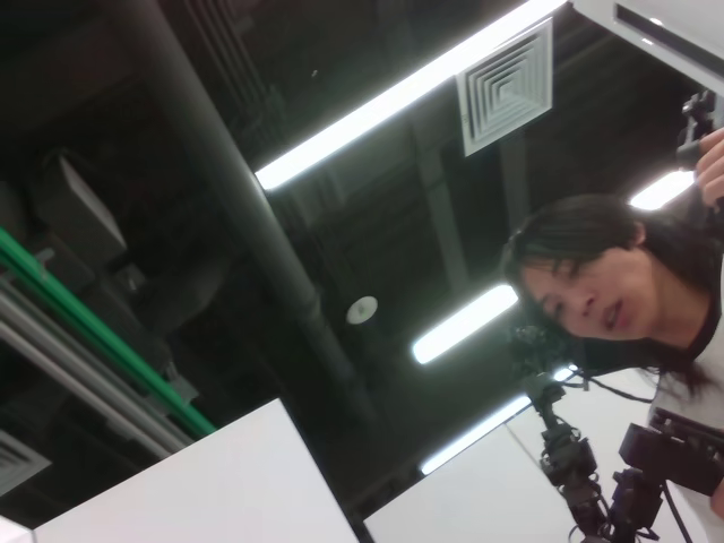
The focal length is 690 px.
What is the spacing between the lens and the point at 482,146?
3.742 metres

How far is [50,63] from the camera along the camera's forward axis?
8.364ft

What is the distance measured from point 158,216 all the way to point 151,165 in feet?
0.971

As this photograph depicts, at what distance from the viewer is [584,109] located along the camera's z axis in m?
4.280

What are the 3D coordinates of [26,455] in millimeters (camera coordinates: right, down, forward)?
(-1587, 877, 3373)

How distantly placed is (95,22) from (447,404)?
368.4cm

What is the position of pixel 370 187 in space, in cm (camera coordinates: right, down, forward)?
(9.2, -50.3, 394.4)

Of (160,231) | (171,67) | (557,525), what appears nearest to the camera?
(557,525)

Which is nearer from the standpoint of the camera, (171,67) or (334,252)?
(171,67)

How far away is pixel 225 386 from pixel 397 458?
58.22 inches

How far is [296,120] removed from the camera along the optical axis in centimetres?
325.9

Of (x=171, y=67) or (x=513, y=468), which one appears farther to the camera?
(x=171, y=67)

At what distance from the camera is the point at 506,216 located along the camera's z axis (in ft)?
15.810

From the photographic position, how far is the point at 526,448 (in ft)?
4.789

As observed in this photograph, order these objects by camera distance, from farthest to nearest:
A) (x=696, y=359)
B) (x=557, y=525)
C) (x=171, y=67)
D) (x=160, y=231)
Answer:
(x=160, y=231) → (x=171, y=67) → (x=557, y=525) → (x=696, y=359)

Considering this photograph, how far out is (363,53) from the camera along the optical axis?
3.187m

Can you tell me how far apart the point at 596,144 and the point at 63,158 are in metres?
3.333

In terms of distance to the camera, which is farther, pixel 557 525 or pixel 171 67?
pixel 171 67

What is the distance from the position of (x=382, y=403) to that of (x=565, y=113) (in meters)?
2.506

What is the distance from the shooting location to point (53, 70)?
2.572m

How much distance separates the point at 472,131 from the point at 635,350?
279.4 cm

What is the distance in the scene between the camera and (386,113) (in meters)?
2.831

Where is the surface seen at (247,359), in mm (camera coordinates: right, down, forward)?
(-653, 515, 4199)
